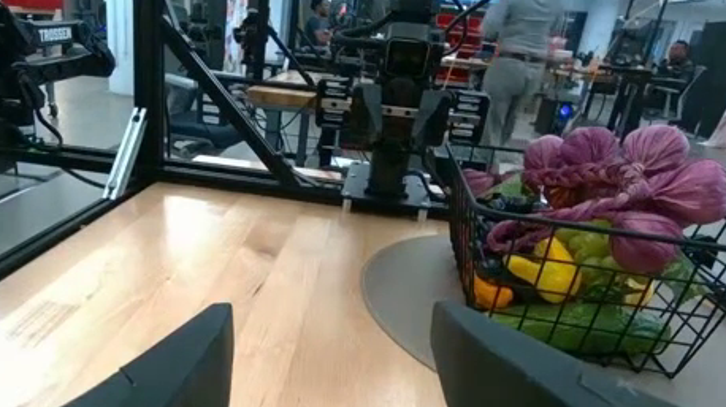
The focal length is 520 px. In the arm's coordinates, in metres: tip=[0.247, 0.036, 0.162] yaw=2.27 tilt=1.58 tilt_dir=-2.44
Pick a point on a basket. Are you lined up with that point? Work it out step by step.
Basket: at (614, 273)
Spot straight below the gripper: below the image
Error right in the image ≈ 0.244 m
Error up in the image ≈ 0.268 m
Image right, in the arm's axes = (cos(yaw), sin(yaw)) = (cos(2.27), sin(2.27)) = (-0.644, 0.765)
Image up, in the arm's axes = (-sin(yaw), cos(yaw)) = (-0.765, -0.644)
Move = error right × image right + error up × image up = 0.244 × (-0.644, 0.765) + 0.268 × (-0.765, -0.644) = (-0.362, 0.014) m
Goal = tip + move = (0.247, 0.036) + (-0.362, 0.014) = (-0.115, 0.050) m
Distance to move = √((-0.362)² + 0.014²) = 0.362 m
Lined up (within 0.02 m)? 0.362 ≥ 0.02, so no
